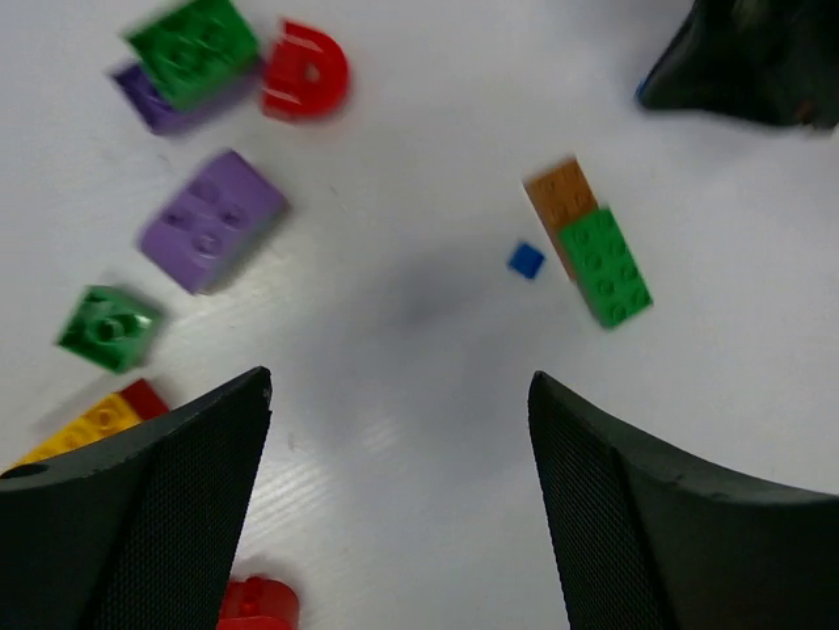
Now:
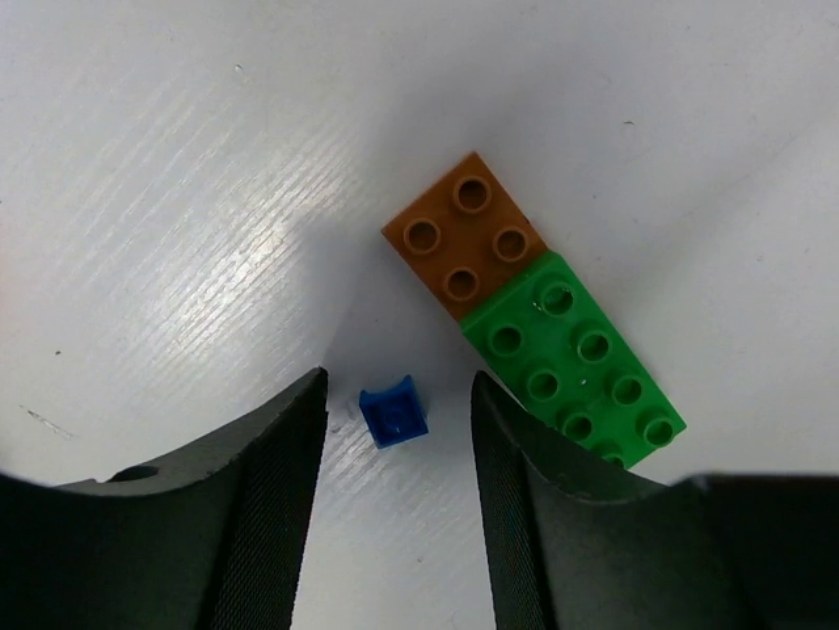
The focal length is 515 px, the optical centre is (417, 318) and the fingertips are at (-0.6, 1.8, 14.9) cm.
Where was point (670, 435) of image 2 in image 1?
[648, 302]
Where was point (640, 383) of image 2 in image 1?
[639, 272]
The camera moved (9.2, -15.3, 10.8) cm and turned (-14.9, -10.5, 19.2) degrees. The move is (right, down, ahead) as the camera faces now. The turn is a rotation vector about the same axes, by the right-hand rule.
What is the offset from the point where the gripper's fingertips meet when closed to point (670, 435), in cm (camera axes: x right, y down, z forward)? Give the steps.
In image 1: (648, 302)
Lens distortion: small
Corrected for the turn = (648, 302) rotated by (14.9, 10.5, -19.2) degrees = (746, 47)
Disparity in y = 47 - 435 = -388 px
Pixels from centre = 47 - 318 = -271 px
Depth = (focal length * move down - pixels from centre * move ahead) / disparity = (515 * (-15.3) - (-271) * 10.8) / (-388) = (-7879.5 - (-2926.8)) / (-388) = -4952.7 / (-388) = 12.8 cm
Right of the camera = (x - centre x) * depth / focal length = (670 - 417) * 12.8 / 515 = 6.3 cm
Down from the camera = (y - centre y) * depth / focal length = (435 - 318) * 12.8 / 515 = 2.9 cm
Offset = (right, down, depth) - fingertips = (6.3, 2.9, 12.8) - (-0.6, 1.8, 14.9) = (6.9, 1.1, -2.1) cm
Between the fingers? no
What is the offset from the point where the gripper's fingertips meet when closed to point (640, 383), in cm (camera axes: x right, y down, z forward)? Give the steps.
In image 1: (639, 272)
Lens distortion: small
Corrected for the turn = (639, 272) rotated by (14.9, 10.5, -19.2) degrees = (727, 15)
Disparity in y = 15 - 383 = -368 px
Pixels from centre = 15 - 318 = -303 px
Depth = (focal length * move down - pixels from centre * move ahead) / disparity = (515 * (-15.3) - (-303) * 10.8) / (-368) = (-7879.5 - (-3272.4)) / (-368) = -4607.1 / (-368) = 12.5 cm
Right of the camera = (x - centre x) * depth / focal length = (640 - 417) * 12.5 / 515 = 5.4 cm
Down from the camera = (y - centre y) * depth / focal length = (383 - 318) * 12.5 / 515 = 1.6 cm
Offset = (right, down, depth) - fingertips = (5.4, 1.6, 12.5) - (-0.6, 1.8, 14.9) = (6.0, -0.2, -2.4) cm
Between the fingers? no
